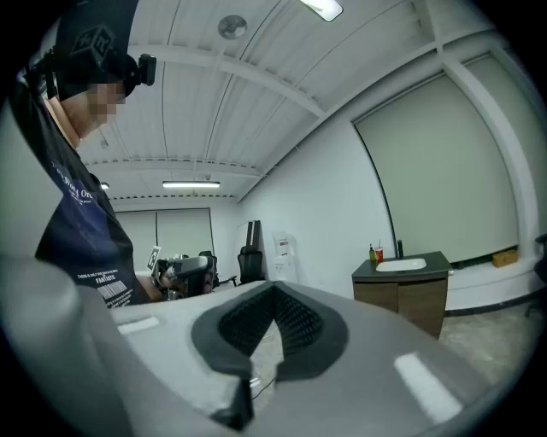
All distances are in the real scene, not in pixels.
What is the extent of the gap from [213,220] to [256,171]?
7.181 ft

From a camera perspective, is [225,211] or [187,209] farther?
[225,211]

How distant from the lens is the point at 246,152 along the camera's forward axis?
88.66 inches

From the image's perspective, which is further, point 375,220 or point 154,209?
point 154,209

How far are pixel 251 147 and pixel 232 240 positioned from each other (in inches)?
115.94

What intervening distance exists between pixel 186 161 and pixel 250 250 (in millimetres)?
2109

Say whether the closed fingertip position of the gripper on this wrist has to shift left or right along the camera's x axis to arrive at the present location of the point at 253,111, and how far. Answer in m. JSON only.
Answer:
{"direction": "left", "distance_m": 0.277}

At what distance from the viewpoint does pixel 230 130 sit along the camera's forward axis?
1654mm

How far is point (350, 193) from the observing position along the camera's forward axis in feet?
4.65

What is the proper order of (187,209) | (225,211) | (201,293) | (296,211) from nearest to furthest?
(201,293) < (296,211) < (187,209) < (225,211)

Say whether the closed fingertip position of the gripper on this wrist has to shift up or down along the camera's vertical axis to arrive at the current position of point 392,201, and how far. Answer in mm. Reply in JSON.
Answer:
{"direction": "up", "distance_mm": 245}

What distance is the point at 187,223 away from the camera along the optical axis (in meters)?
3.44

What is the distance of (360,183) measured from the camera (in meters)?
1.31

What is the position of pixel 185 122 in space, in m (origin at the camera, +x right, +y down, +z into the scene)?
(-1.199, -1.282, 1.282)

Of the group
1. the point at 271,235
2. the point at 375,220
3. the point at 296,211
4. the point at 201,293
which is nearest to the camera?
the point at 201,293

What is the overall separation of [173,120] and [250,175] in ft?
5.97

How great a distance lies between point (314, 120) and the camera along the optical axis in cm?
151.3

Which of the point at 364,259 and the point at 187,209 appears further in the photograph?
the point at 187,209

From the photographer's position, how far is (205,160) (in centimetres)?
219.8

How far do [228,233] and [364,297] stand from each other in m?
3.93

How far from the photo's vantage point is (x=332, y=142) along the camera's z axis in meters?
1.54

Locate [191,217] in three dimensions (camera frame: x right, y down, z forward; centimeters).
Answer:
(-255.6, -3.0, 354.3)

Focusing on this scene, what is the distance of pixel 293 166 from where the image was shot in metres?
2.21

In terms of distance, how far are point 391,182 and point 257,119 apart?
188.4 cm

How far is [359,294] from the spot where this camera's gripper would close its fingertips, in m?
1.21

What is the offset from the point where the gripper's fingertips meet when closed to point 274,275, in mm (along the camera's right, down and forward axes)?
(5, 1277, 2754)

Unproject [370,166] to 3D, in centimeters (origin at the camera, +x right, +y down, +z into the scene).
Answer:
(106.5, -57.3, 119.2)
